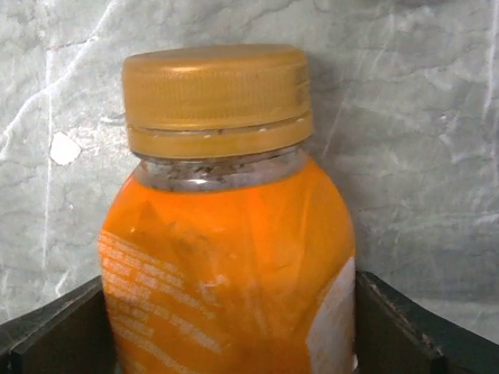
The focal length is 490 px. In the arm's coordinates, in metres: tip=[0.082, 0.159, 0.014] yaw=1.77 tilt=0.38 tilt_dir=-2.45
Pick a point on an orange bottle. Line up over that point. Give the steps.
Orange bottle: pixel (227, 244)
Where the gripper would land: (239, 280)
Error right in the picture: about 0.007 m (measured in the arm's xy plane; from this camera angle, the point appears left of the landing spot)
Error up in the picture: about 0.037 m
Picture right, in the arm's axes = (cos(yaw), sin(yaw)) = (cos(1.77), sin(1.77)) = (-0.198, 0.980)
Picture up, in the arm's axes = (-sin(yaw), cos(yaw)) = (-0.980, -0.198)
Move = error right * picture right + error up * picture up = 0.007 * (-0.198, 0.980) + 0.037 * (-0.980, -0.198) = (-0.038, 0.000) m
Goal = tip + move = (0.082, 0.159) + (-0.038, 0.000) = (0.044, 0.159) m
Length of the move = sqrt((-0.038)^2 + 0.000^2) = 0.038 m
Lined up before the move (within 0.02 m)? 0.038 >= 0.02, so no
